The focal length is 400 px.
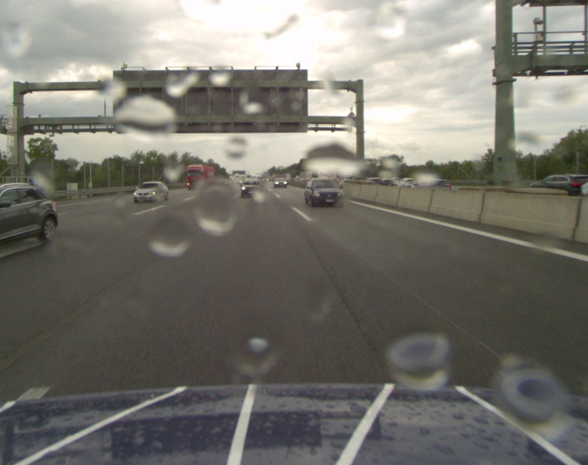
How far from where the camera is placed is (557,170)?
67.5 metres

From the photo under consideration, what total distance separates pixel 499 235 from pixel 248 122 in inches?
1021

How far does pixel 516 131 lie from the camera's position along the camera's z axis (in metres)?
15.0

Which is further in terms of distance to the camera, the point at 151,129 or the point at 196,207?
the point at 151,129

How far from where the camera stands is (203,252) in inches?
357

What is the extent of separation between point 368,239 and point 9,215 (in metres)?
8.38

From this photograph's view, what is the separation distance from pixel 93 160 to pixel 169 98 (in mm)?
16210

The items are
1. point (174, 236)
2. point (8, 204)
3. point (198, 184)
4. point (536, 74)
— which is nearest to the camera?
point (8, 204)

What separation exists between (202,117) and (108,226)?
2118cm

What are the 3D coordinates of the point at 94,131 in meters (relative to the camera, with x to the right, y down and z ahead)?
(-17.83, -8.81, 33.19)

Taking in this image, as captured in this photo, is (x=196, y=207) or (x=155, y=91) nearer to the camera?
(x=196, y=207)

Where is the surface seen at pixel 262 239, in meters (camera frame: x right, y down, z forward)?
(-0.91, 0.14, 10.79)

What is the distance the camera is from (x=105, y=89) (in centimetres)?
3191

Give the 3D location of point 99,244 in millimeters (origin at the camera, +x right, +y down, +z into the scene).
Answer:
(-5214, 317, 10315)

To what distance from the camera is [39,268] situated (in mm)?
7532

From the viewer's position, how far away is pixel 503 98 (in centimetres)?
1497

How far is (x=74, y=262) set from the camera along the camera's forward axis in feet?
26.5

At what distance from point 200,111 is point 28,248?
2696 cm

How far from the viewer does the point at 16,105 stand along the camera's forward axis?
102ft

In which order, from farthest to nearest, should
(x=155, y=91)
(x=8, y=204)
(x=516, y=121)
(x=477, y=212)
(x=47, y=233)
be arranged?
(x=155, y=91), (x=516, y=121), (x=477, y=212), (x=47, y=233), (x=8, y=204)

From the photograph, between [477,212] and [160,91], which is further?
[160,91]

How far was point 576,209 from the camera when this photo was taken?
9.16m

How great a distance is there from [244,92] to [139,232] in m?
24.6
